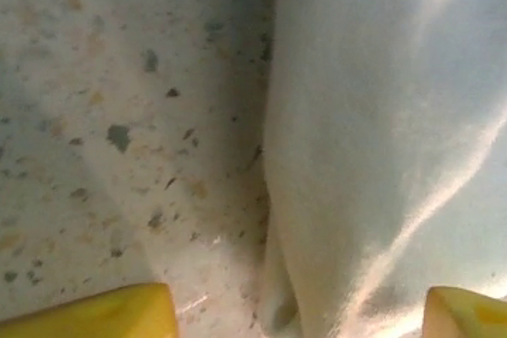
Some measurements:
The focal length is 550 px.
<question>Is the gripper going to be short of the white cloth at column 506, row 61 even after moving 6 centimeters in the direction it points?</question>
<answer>no</answer>
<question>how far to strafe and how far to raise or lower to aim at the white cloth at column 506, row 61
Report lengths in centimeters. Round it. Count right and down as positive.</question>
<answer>[+4, -3]</answer>
